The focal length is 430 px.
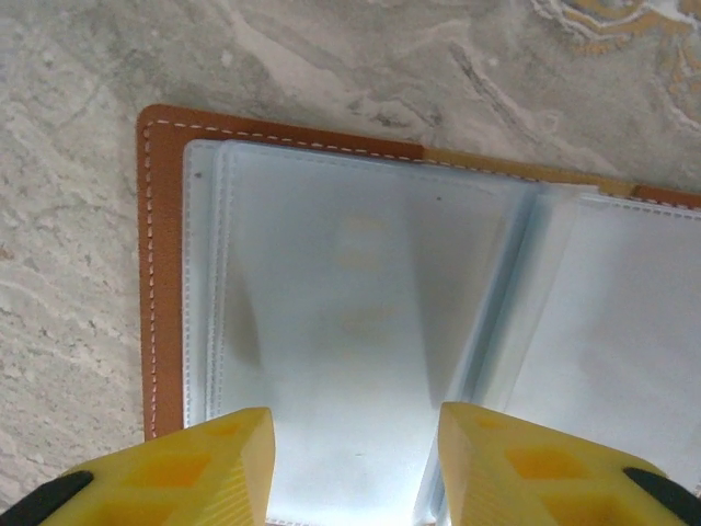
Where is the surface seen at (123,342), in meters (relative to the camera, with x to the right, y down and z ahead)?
(-0.060, 0.021, 0.112)

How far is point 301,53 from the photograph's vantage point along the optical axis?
0.279ft

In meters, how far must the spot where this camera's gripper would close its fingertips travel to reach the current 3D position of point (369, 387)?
0.012

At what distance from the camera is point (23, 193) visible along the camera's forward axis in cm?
9.9

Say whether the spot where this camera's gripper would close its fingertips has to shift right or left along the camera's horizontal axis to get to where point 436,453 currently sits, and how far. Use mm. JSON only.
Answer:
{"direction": "right", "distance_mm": 21}

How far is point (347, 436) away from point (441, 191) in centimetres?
6.6

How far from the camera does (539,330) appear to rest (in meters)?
0.098

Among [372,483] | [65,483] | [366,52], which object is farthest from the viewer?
[372,483]

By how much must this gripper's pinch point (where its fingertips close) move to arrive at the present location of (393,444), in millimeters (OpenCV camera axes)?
(10, 11, 16)

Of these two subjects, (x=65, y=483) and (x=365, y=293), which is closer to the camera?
(x=65, y=483)

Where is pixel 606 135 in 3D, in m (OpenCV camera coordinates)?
(0.053, -0.027, 0.088)

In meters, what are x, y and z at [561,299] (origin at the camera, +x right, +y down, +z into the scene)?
(0.047, 0.008, 0.095)

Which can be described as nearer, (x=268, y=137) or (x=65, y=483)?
(x=65, y=483)

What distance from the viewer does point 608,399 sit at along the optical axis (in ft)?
0.343

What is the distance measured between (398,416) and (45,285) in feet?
0.311

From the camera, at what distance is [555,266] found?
92mm

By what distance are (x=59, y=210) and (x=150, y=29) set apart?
47 millimetres

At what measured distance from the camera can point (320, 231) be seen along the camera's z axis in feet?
0.300

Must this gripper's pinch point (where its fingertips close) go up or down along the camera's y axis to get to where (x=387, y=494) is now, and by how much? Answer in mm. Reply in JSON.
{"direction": "down", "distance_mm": 27}

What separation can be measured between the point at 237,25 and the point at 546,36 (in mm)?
60

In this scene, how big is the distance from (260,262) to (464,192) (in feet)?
0.152

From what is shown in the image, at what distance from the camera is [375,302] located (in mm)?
96

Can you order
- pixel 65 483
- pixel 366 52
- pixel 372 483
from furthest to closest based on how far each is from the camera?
pixel 372 483 > pixel 366 52 > pixel 65 483

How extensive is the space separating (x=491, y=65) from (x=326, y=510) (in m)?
0.118

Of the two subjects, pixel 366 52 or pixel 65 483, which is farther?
pixel 366 52

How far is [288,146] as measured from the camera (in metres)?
0.090

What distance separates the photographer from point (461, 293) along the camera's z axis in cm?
9.5
